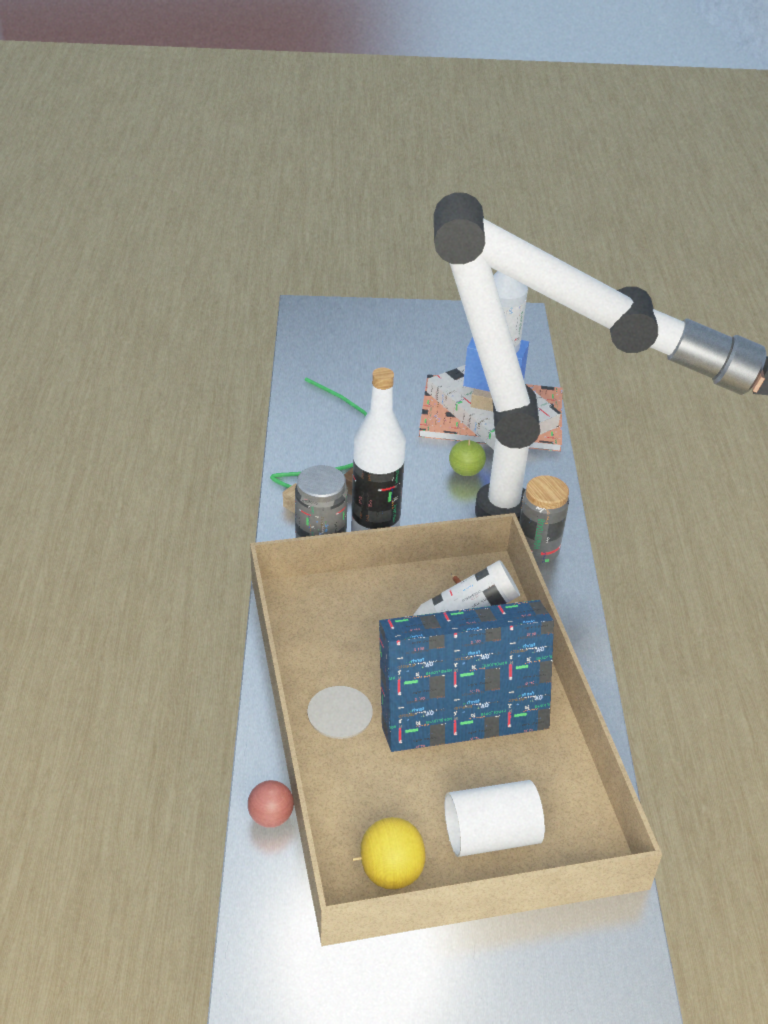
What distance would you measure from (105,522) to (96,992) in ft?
4.353

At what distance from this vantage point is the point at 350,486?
1997 mm

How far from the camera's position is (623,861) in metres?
1.436

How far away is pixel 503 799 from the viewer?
1470 mm

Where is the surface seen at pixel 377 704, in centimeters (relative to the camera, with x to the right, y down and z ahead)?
(-0.9, 26.0, 168.4)

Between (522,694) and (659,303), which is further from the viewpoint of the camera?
(659,303)

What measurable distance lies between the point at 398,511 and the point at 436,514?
10.9 cm

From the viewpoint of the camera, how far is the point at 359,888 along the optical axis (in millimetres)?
1475

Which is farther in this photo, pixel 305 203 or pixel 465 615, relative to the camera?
pixel 305 203

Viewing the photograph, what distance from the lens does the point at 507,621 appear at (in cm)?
157.6

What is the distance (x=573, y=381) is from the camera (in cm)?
390.3

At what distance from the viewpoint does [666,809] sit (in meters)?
2.720

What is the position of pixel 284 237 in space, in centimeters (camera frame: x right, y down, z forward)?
(-35.8, -98.9, 449.2)

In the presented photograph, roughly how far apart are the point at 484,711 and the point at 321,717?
219 millimetres

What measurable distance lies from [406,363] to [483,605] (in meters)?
0.724

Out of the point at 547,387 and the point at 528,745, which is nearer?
the point at 528,745

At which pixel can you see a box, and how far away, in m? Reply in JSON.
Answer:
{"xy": [465, 674], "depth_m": 1.580}

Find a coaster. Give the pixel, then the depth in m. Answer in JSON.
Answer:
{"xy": [340, 712], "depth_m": 1.666}

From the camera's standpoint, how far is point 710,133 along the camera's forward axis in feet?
17.374
